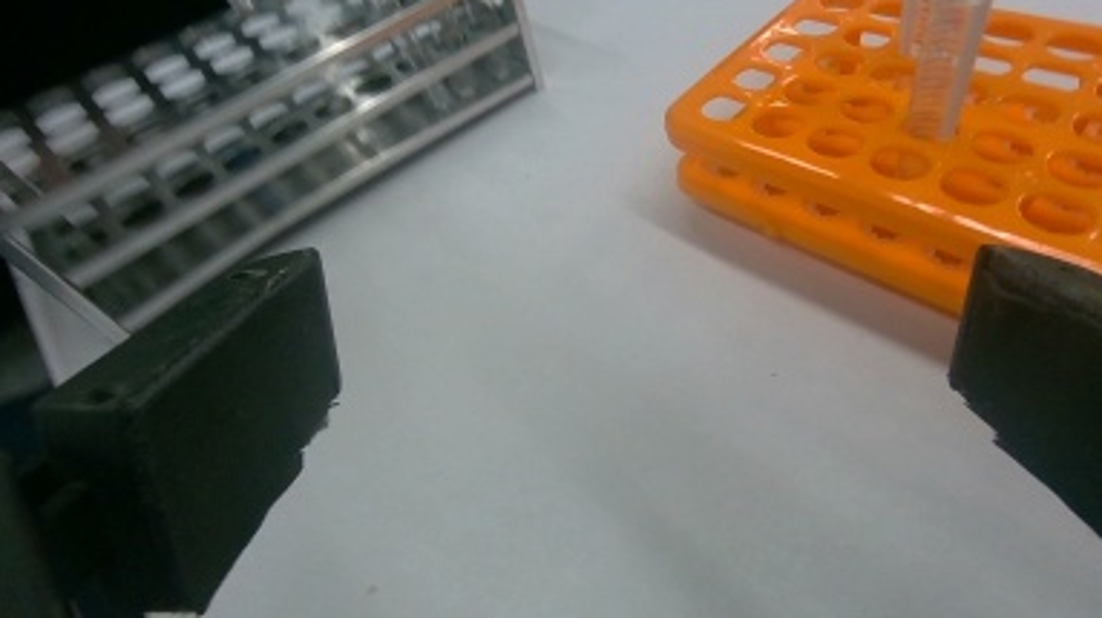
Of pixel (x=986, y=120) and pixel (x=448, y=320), pixel (x=986, y=120) is higher.
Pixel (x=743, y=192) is 2.5 centimetres above the table.
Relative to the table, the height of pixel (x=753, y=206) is 2.2 centimetres.
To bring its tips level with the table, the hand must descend 9.8 centimetres.
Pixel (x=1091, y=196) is 4.9 centimetres above the table.
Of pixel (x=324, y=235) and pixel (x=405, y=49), pixel (x=324, y=235) is lower.
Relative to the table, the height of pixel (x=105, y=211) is 4.6 centimetres.
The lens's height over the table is 18.6 centimetres.
